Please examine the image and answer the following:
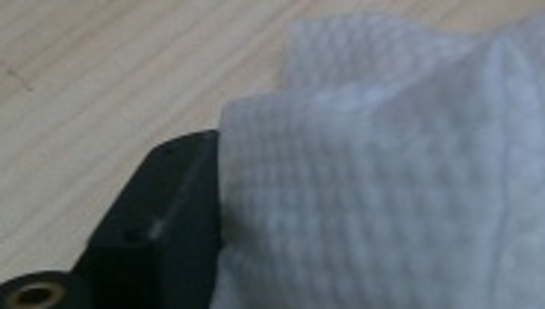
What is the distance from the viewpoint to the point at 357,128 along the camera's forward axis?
0.084 metres

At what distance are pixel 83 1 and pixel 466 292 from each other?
108 millimetres

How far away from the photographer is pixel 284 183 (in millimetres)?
88

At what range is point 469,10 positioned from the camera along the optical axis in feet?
0.436

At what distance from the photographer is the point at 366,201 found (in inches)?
3.06

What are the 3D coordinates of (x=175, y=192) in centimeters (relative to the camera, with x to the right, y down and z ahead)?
(-1.1, 0.4, 7.6)

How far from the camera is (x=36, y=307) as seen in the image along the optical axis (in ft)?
0.211

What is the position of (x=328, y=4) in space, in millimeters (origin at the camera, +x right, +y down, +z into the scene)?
(12, -32, 137)

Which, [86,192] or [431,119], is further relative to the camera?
[86,192]

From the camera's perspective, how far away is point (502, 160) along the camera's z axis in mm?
73

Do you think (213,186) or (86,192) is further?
(86,192)

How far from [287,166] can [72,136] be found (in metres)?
0.055

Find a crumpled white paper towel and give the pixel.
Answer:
(402, 228)

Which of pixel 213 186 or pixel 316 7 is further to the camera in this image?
pixel 316 7

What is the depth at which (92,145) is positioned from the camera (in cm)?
12.4

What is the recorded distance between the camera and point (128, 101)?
0.129m

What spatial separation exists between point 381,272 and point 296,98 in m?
0.031

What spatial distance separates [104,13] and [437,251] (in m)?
0.098
